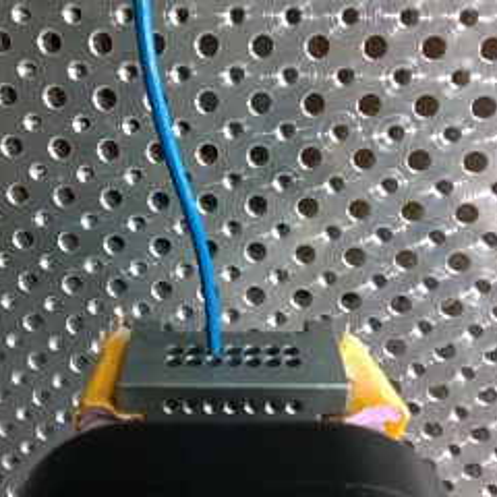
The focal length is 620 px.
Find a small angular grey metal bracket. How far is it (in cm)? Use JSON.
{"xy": [274, 377], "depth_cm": 11.9}
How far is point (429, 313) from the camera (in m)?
0.256
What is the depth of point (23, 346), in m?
0.288
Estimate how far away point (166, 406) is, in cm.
12.1
